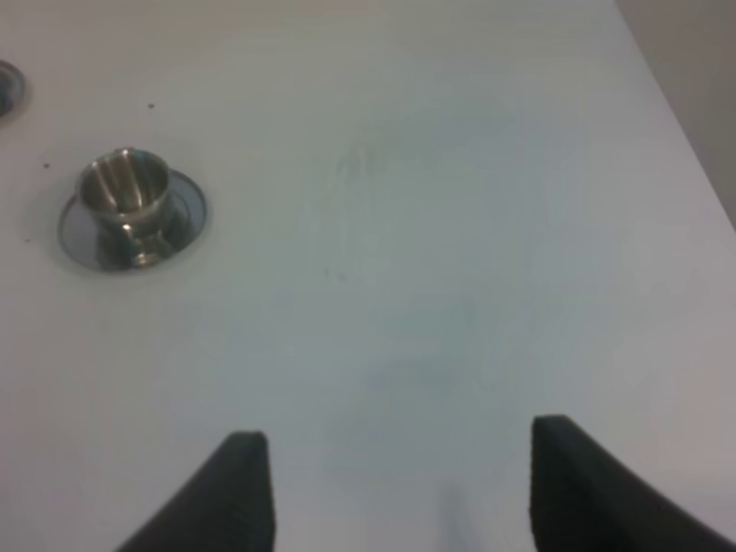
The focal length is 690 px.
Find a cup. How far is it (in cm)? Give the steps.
Position in the image: (123, 192)
Edge pixels: (119, 150), (134, 267)
Span in the image = sqrt((134 - 119)^2 + (267 - 150)^2) = 118 px
Physical span ≈ 7.4 cm
Distance from the camera = focal length * physical span / span in the image = 690 * 7.4 / 118 = 43.3 cm
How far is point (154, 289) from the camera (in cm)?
44.1
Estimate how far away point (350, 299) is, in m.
0.44
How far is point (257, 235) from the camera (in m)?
0.47
